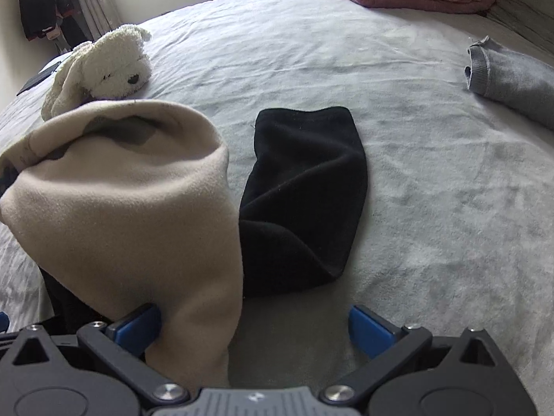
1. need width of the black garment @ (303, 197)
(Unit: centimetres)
It measures about 8.8 cm.
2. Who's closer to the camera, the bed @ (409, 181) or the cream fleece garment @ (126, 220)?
The closer one is the cream fleece garment.
